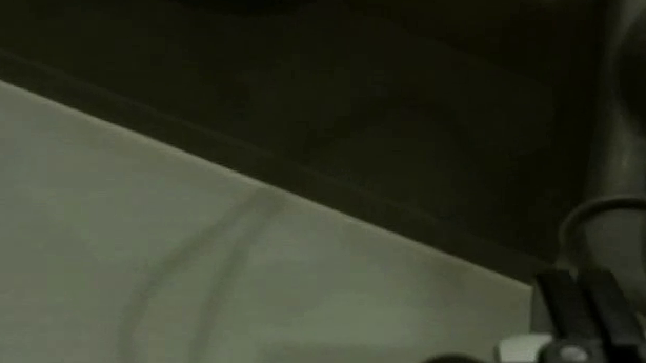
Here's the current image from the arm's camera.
<question>Depth of point (620, 107) from the viewer, in cm? Don't use digits.</question>
<answer>Twenty-five centimetres.</answer>
<question>Point (326, 357) — depth, in cm? Don't use digits.</question>
<answer>Thirty-two centimetres.</answer>
<question>Do you think point (268, 342) or point (436, 83) is closer to the camera?</question>
<answer>Point (268, 342).</answer>
<question>What distance separates point (518, 251) from point (268, 342), in cm? Don't use digits.</question>
<answer>Twelve centimetres.</answer>
<question>Can you tell how far point (518, 251) is from the camera, in cm? Don't use digits.</question>
<answer>Thirty-four centimetres.</answer>
<question>Give an estimate of the distance between point (158, 73) and point (620, 107). [cm] Don't use digits.</question>
<answer>Twenty-one centimetres.</answer>
<question>If you measured straight from point (436, 83) to point (515, 197) with a ruler, what would you get, in cm? Don't use digits.</question>
<answer>Seven centimetres.</answer>
